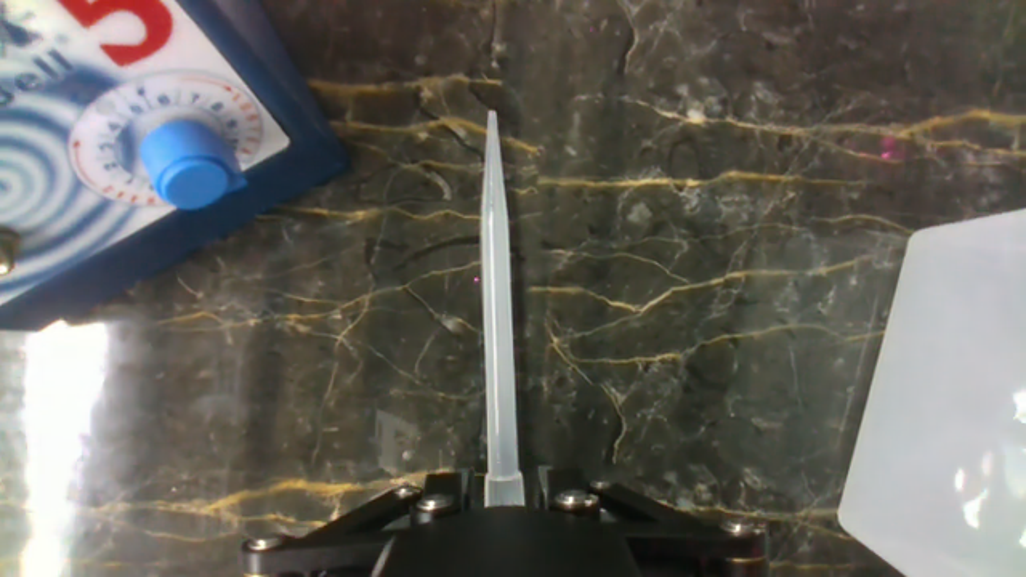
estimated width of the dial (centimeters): 2.2
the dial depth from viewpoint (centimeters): 18.8
